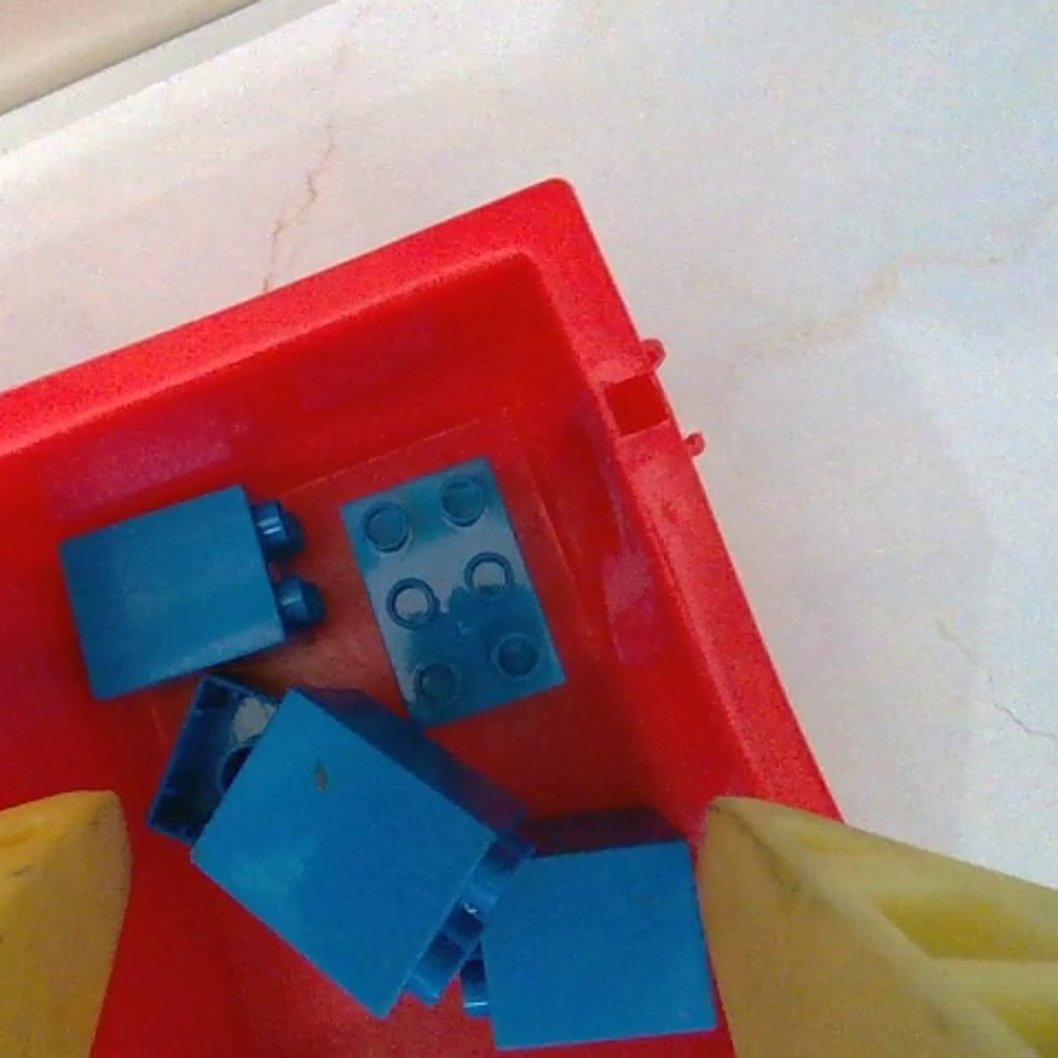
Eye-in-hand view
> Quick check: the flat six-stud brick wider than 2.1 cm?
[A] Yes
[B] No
A
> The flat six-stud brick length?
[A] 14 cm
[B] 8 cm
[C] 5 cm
C
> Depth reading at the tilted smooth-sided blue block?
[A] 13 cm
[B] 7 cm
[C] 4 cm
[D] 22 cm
A
